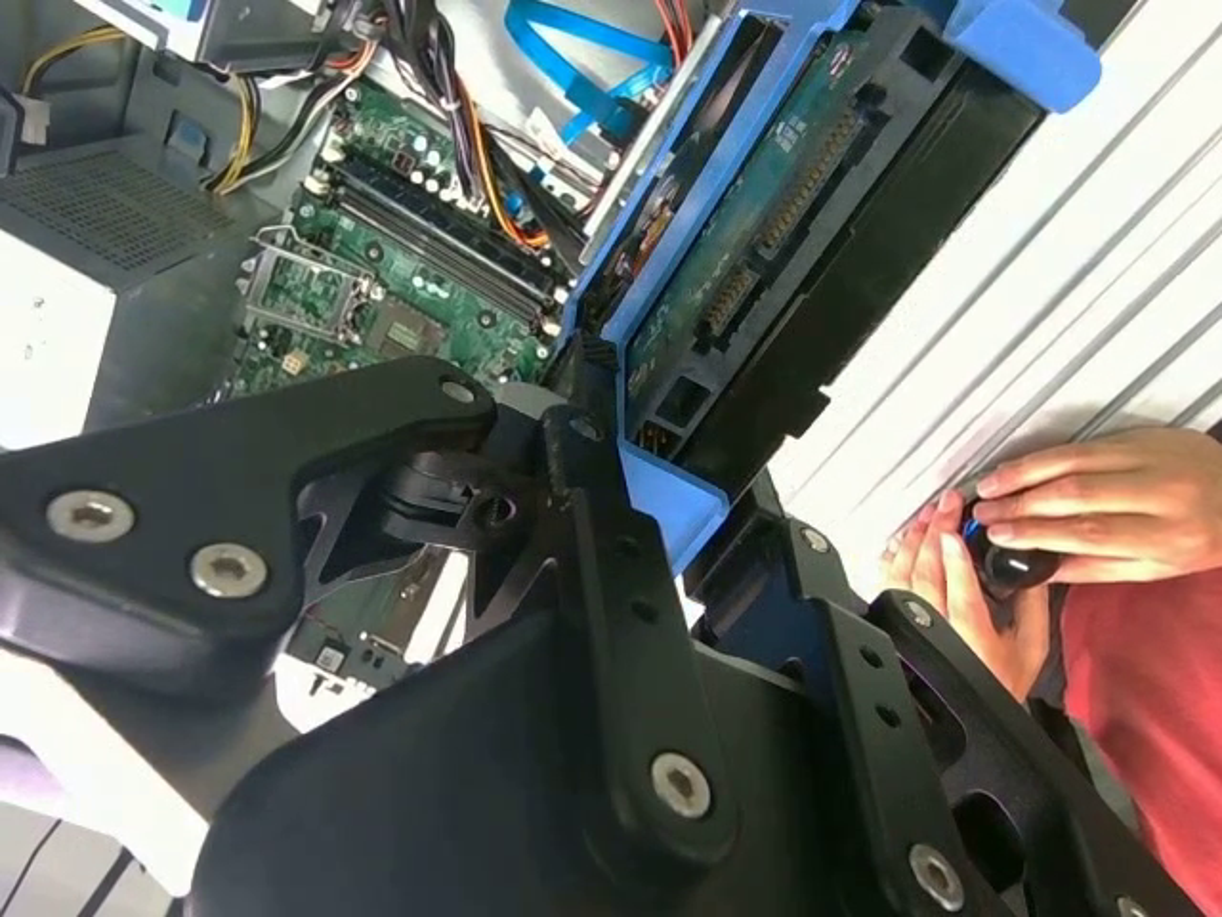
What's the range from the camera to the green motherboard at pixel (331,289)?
17.9 inches
